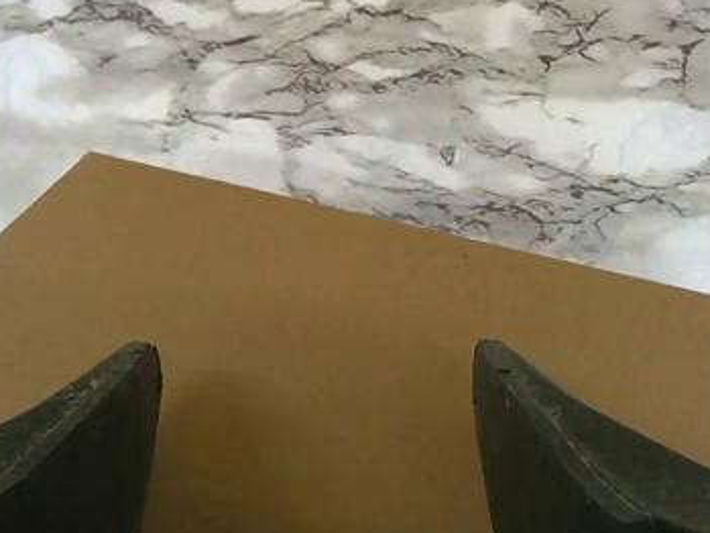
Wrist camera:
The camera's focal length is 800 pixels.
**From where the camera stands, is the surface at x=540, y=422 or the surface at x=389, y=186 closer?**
surface at x=540, y=422

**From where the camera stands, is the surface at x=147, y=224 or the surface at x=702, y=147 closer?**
surface at x=147, y=224

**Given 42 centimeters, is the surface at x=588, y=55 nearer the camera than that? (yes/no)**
Yes.

